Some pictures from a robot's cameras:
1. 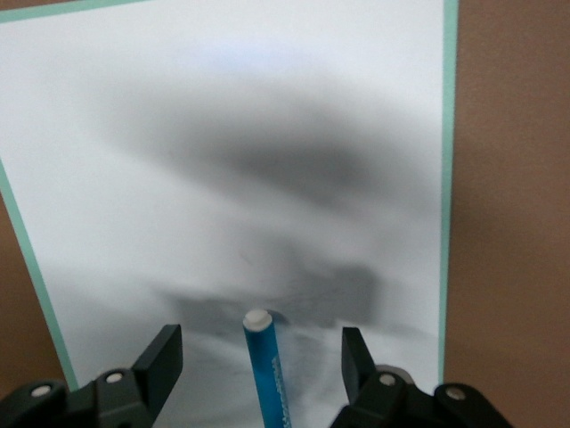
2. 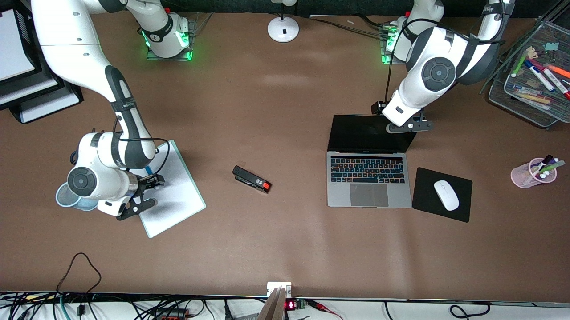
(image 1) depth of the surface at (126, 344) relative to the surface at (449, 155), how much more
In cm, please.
~4.1 centimetres.

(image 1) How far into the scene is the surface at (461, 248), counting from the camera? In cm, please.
~16.7 centimetres.

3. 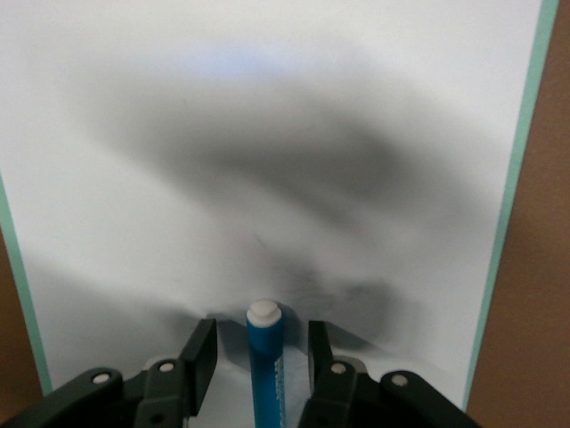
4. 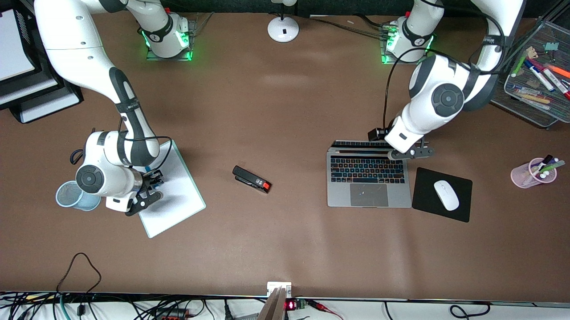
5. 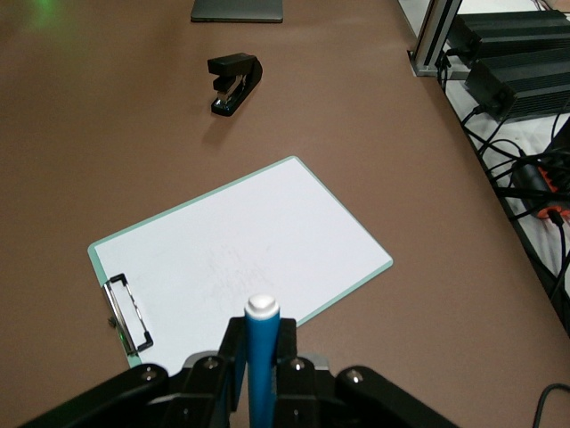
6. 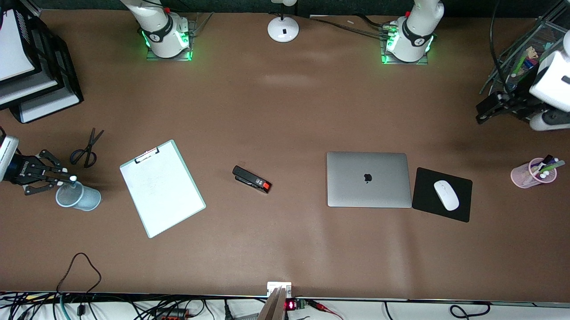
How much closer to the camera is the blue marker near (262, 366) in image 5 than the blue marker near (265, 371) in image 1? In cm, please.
2.8 centimetres.

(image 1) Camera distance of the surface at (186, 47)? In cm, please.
~14.9 centimetres.

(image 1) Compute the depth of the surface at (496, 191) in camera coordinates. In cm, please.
~15.9 centimetres.

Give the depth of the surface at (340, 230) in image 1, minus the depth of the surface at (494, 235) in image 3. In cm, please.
2.9 centimetres.

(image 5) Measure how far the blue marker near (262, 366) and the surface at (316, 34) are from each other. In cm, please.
~78.3 centimetres.

